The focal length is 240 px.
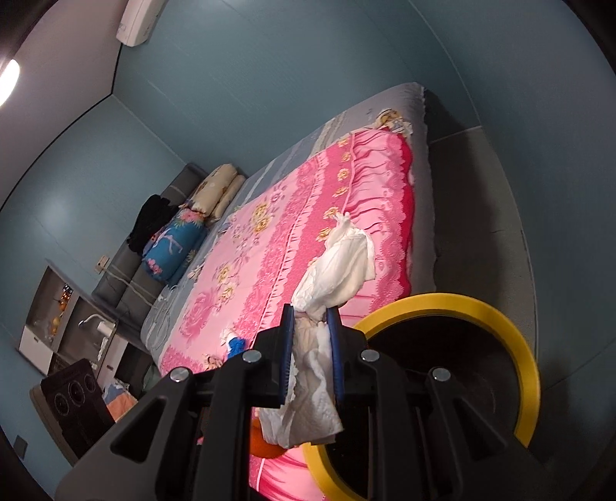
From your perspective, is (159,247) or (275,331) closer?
(275,331)

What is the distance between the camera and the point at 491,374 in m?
0.184

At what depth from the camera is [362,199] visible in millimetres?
560

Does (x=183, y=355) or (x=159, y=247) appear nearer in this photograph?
(x=183, y=355)

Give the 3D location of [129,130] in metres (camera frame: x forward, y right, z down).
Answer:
(1.924, -2.131, -1.424)

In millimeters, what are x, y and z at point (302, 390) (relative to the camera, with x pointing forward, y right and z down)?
(91, -3, 62)

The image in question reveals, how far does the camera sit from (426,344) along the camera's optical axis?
26.7cm

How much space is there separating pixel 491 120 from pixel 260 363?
1.152 metres

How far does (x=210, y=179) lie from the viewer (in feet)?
6.701

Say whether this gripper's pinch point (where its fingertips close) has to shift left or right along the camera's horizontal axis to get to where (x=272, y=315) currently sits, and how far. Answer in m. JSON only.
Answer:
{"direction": "left", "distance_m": 0.092}

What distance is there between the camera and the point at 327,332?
10.7cm

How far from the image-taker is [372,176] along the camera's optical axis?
1.967 ft

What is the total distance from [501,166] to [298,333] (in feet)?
4.198

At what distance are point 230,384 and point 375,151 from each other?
71.2 cm

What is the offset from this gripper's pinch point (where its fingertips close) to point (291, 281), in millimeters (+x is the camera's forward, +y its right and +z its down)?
(464, -46, 43)

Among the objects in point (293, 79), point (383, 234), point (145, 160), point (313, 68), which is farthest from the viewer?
point (145, 160)

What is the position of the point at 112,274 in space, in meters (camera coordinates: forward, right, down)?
(1.649, -1.851, 0.230)

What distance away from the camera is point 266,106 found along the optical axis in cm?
156.9

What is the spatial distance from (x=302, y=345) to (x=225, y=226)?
4.691 feet

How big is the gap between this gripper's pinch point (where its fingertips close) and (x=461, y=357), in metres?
0.235

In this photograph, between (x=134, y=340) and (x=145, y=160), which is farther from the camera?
(x=145, y=160)

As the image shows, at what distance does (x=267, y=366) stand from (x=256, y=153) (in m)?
2.206

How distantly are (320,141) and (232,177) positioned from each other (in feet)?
3.844

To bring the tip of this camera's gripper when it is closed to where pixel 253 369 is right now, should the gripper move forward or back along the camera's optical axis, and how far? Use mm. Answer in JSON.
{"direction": "back", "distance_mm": 52}

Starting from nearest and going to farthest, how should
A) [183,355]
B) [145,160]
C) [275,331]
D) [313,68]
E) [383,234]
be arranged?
[275,331] → [383,234] → [183,355] → [313,68] → [145,160]

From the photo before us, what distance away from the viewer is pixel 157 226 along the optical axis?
164.2 cm

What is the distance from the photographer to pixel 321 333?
0.109 meters
